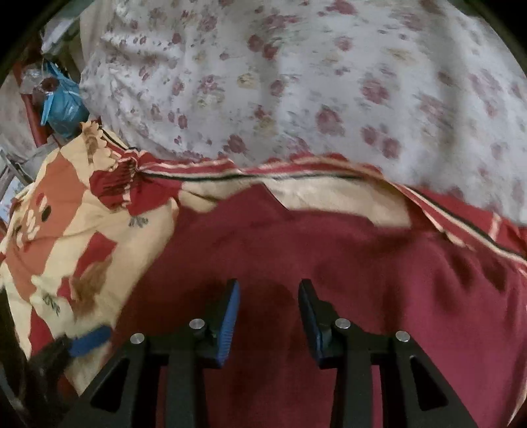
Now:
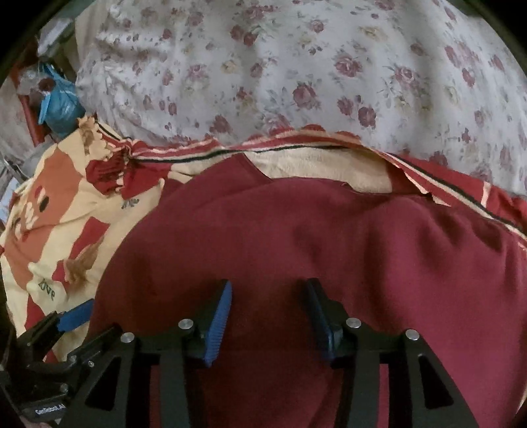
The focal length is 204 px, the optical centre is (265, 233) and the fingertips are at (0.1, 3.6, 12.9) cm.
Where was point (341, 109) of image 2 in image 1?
[365, 138]
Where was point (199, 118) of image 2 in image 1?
[211, 135]
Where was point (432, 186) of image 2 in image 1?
[448, 223]
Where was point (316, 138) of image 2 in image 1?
[338, 168]
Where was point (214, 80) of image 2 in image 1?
[229, 94]
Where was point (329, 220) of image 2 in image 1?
[349, 252]
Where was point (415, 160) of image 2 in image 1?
[434, 195]
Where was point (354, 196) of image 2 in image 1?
[374, 231]
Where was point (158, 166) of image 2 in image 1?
[167, 183]
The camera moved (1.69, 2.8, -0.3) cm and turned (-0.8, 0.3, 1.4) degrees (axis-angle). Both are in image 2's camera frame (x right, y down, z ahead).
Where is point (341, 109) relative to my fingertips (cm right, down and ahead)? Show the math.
Same point in image 1: (365, 138)
Lens distortion: too large to triangulate
Depth ~ 16.6 cm
Right of the camera ~ 7.7 cm
Down from the camera ~ -12.5 cm
Offset = (right, down, depth) - fingertips = (7.7, -12.5, 16.6) - (0.1, 3.6, 12.9) = (7.6, -16.1, 3.7) cm
Between the fingers? no
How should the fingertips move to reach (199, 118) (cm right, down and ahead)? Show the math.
Same point in image 1: (211, 135)
Lens distortion: too large to triangulate
Depth ~ 23.2 cm
Right of the camera ~ -8.9 cm
Down from the camera ~ -15.5 cm
Offset = (right, down, depth) - fingertips = (-8.9, -15.5, 23.2) - (0.1, 3.6, 12.9) = (-9.0, -19.1, 10.3) cm
Between the fingers? no
